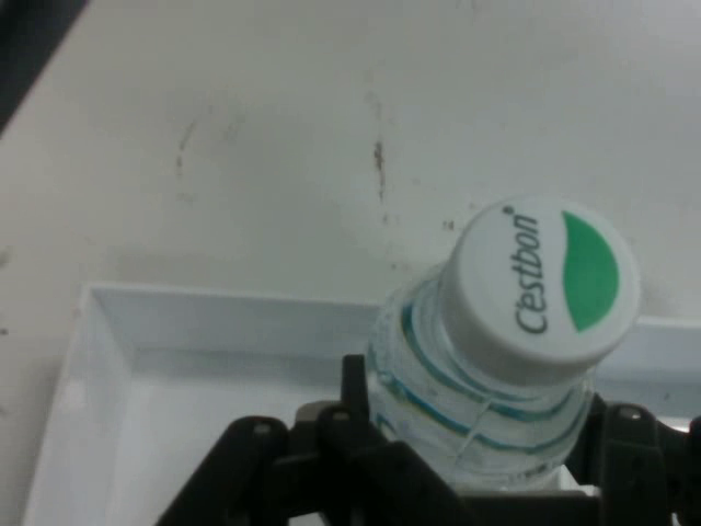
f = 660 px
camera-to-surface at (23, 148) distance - 38.7 centimetres
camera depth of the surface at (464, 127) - 40.7 centimetres
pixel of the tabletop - (275, 132)
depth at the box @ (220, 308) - 28.6 centimetres
